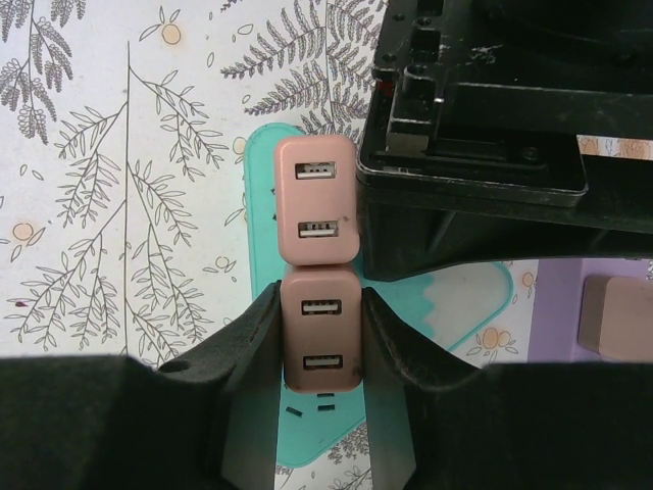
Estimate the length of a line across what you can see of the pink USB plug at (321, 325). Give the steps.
Real size ≈ 4.0 cm
Edges: (319, 268), (324, 392)
Size in pixels = sqrt((324 - 319)^2 + (392 - 268)^2) = 124 px
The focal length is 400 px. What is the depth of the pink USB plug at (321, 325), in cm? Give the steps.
Distance from the camera = focal length * real size / size in pixels = 400 * 4.0 / 124 = 12.9 cm
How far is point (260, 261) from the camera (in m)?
0.19
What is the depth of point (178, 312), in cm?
18.9
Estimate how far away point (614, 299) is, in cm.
19.8
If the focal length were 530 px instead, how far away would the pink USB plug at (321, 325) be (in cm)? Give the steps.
Distance from the camera = focal length * real size / size in pixels = 530 * 4.0 / 124 = 17.1 cm
